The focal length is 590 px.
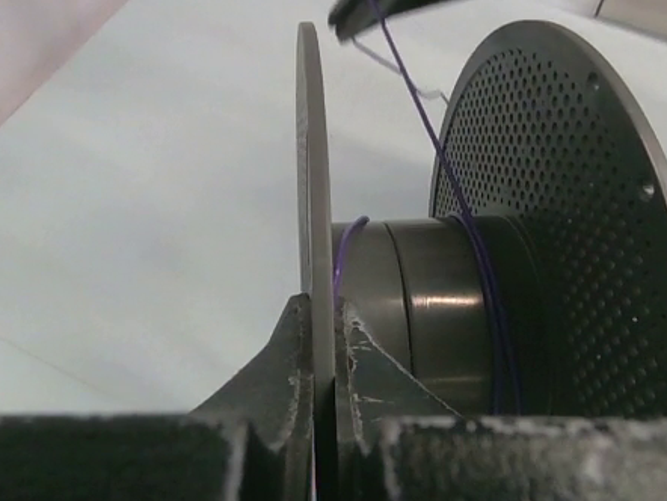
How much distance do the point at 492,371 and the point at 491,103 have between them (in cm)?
9.0

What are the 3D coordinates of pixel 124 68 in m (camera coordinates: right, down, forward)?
(-0.223, -0.195, 0.621)

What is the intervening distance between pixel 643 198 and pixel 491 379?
0.222ft

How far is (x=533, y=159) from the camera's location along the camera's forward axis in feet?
0.545

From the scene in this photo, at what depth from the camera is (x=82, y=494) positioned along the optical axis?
32 millimetres

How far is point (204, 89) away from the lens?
60.5cm

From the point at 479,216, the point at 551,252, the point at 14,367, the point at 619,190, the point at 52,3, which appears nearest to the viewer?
the point at 619,190

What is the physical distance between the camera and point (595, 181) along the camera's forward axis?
136 mm

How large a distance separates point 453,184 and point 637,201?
0.363ft

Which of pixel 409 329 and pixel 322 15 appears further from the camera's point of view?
pixel 322 15

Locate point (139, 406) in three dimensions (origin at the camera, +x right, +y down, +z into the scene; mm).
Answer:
(-149, 119, 455)

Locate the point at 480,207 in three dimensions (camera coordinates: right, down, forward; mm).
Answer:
(51, -15, 203)

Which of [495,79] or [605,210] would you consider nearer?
[605,210]

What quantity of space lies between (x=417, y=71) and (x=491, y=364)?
49.7 centimetres

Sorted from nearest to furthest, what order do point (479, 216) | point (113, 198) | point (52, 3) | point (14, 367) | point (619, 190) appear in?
point (619, 190)
point (479, 216)
point (14, 367)
point (113, 198)
point (52, 3)

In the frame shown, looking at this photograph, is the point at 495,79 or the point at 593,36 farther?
the point at 593,36

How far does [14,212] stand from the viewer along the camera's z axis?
0.540m

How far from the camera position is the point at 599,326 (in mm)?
135

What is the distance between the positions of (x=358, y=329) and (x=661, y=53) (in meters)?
0.642

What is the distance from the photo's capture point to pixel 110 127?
1.918 feet

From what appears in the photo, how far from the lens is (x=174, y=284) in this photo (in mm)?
502

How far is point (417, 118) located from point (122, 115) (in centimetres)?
29.6

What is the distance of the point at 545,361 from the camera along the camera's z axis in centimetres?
15.8
